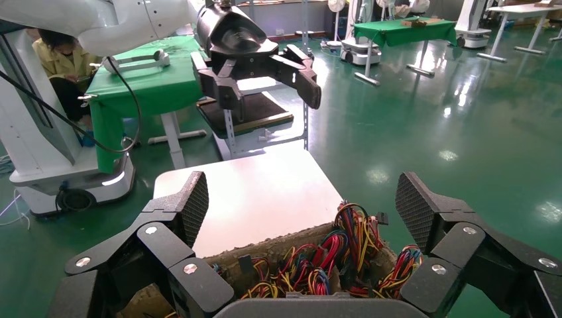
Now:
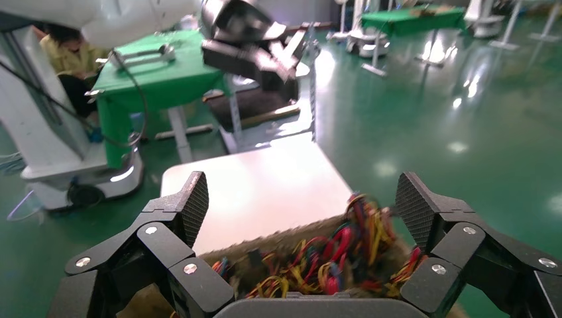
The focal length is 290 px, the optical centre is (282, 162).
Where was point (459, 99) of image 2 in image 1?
[449, 108]
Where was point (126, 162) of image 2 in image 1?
[118, 167]
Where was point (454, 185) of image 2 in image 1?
[444, 192]
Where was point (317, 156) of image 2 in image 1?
[310, 162]
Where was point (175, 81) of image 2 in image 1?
[169, 87]
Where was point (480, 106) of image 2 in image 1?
[469, 115]
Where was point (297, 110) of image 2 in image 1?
[291, 117]
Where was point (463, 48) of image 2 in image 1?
[453, 59]
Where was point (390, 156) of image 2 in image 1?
[381, 163]
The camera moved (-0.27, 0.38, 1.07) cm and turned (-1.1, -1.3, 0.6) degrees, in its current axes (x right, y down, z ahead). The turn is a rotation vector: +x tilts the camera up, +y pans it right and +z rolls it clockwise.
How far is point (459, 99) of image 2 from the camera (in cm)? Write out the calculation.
In image 1: (449, 108)
Lens distortion: small
Corrected for the turn = (449, 108) rotated by (1.1, 1.3, -0.6) degrees = (458, 100)
Disparity in x = 458 - 459 = -1 px, too small to triangulate
Estimated depth ~ 287.7 cm
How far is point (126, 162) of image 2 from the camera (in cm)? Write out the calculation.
In image 1: (118, 167)
Lens distortion: small
Corrected for the turn = (118, 167) rotated by (1.1, 1.3, -0.6) degrees = (127, 163)
Disparity in x = 127 - 126 = 1 px, too small to triangulate
Estimated depth ~ 194.6 cm
